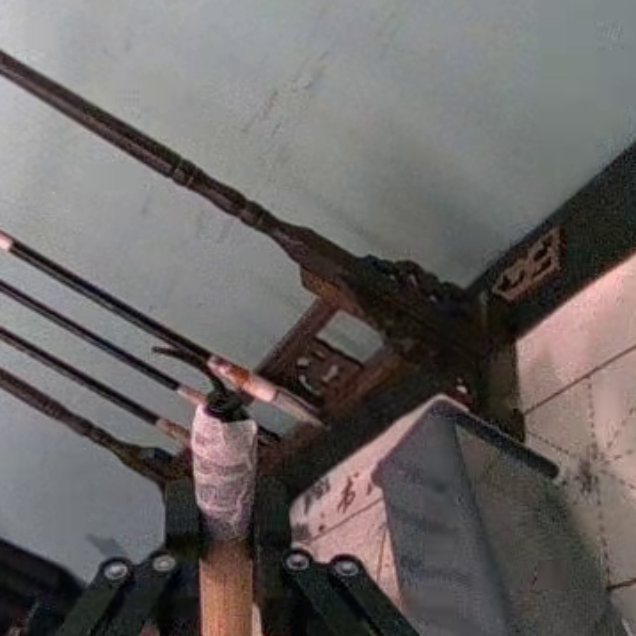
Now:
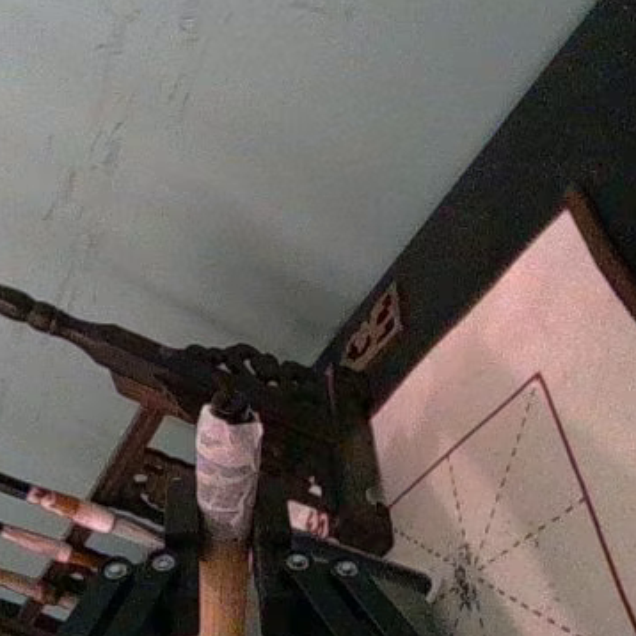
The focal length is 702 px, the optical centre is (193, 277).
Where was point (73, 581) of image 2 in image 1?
hidden
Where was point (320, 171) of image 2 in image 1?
[505, 115]
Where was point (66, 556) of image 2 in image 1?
hidden
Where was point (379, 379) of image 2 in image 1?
[529, 308]
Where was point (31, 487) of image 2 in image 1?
[211, 355]
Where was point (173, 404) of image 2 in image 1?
[349, 301]
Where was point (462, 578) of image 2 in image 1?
[587, 470]
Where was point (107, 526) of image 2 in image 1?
[269, 396]
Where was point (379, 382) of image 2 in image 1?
[528, 311]
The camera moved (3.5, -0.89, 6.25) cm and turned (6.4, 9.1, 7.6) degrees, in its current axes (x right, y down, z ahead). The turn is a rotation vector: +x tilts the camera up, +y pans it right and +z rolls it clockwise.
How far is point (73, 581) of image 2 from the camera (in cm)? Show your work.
Same point in image 1: hidden, so can't triangulate
Estimated depth: about 40.5 cm
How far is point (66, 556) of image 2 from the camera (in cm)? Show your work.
Same point in image 1: hidden, so can't triangulate
Estimated depth: about 37.2 cm
